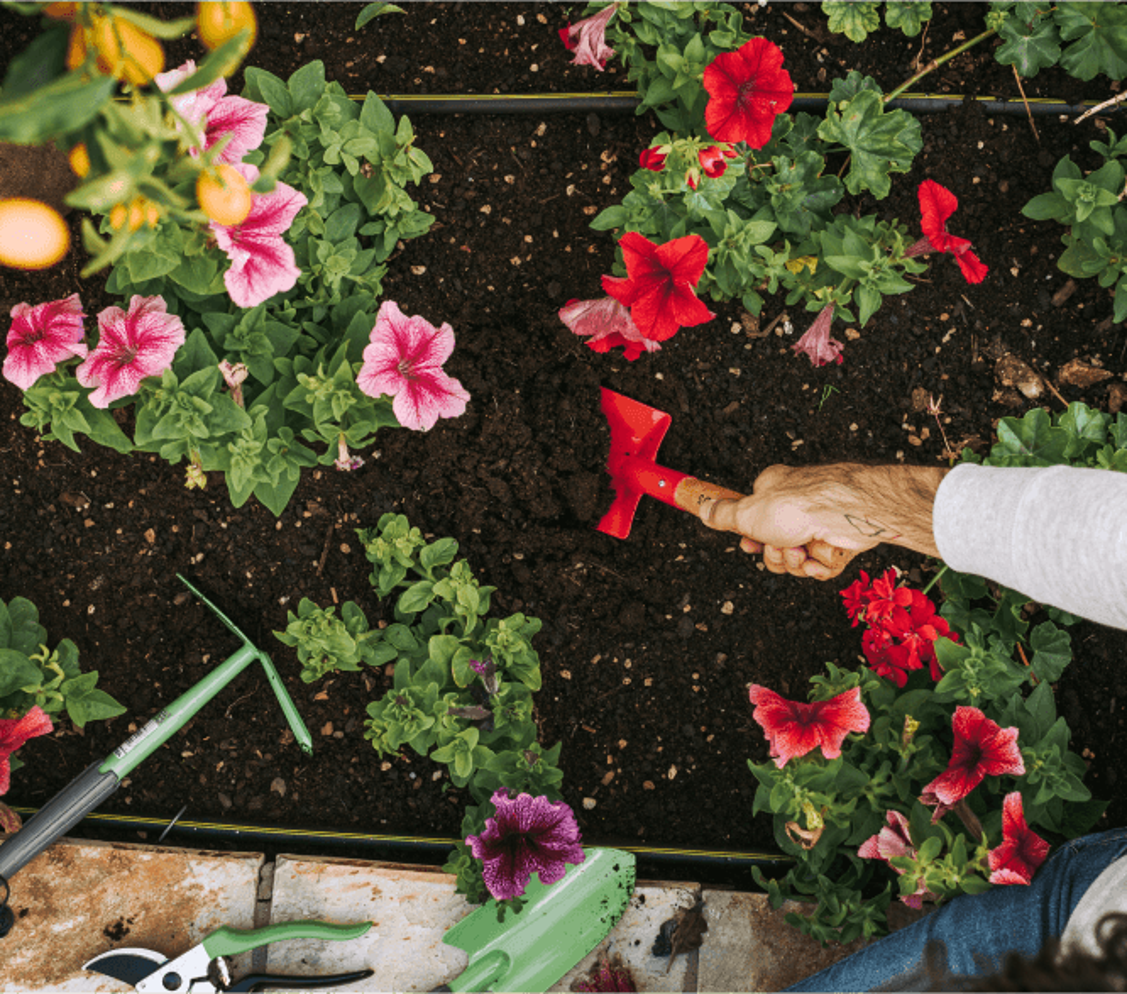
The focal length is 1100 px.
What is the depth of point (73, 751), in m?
0.878
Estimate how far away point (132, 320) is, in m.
0.686
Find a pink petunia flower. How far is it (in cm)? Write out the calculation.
Pixel: (261, 244)
Opposite edges: (251, 305), (256, 166)
Span in pixels = sqrt((256 - 251)**2 + (305 - 166)**2) = 139 px
Actual span ~ 8.3 cm
Depth = focal length * actual span / span in pixels = 1100 * 8.3 / 139 = 65.7 cm
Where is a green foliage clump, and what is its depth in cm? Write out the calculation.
Pixel: (440, 676)
Opposite edges: (359, 530), (484, 896)
Span in pixels = sqrt((484 - 359)**2 + (896 - 530)**2) = 387 px
Actual span ~ 28.1 cm
Depth = focal length * actual span / span in pixels = 1100 * 28.1 / 387 = 79.9 cm
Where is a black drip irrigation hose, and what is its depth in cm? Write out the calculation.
Pixel: (432, 847)
Opposite edges: (19, 813), (791, 861)
Span in pixels = sqrt((791 - 19)**2 + (861 - 813)**2) = 773 px
Actual span ~ 61.1 cm
Depth = focal length * actual span / span in pixels = 1100 * 61.1 / 773 = 86.9 cm
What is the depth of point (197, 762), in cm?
87.7
